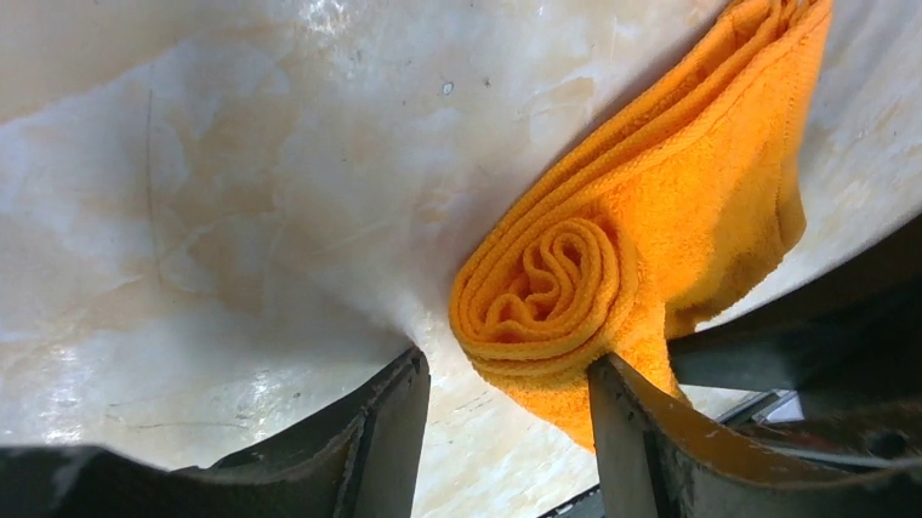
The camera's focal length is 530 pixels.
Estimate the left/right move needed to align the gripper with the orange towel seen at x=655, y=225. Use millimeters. right by 47
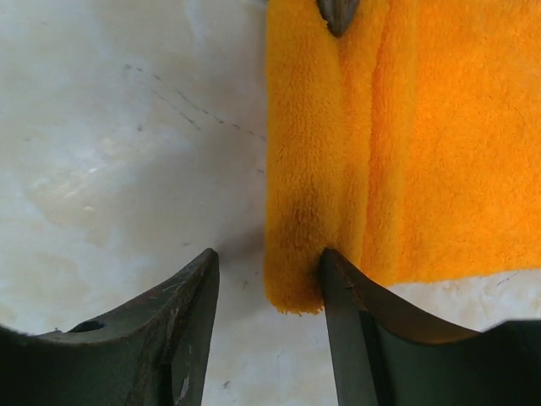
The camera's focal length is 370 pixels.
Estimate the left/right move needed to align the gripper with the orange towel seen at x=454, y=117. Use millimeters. right by 76
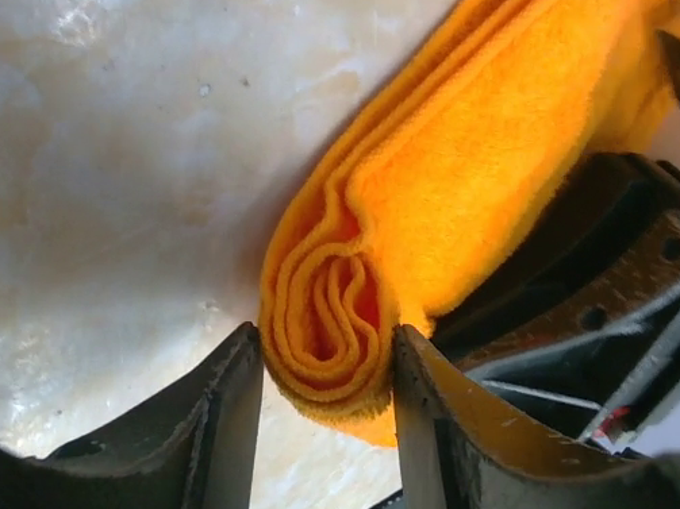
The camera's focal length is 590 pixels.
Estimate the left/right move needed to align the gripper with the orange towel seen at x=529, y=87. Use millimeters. right by 58
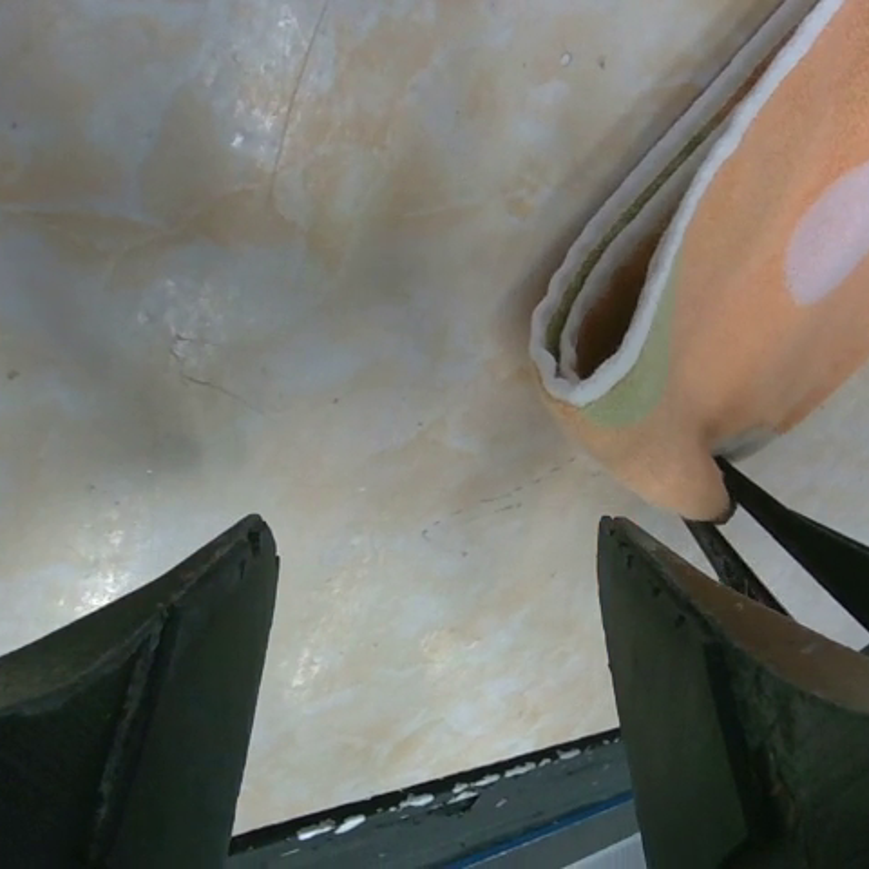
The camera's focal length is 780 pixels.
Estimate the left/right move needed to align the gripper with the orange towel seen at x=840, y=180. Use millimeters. right by 104
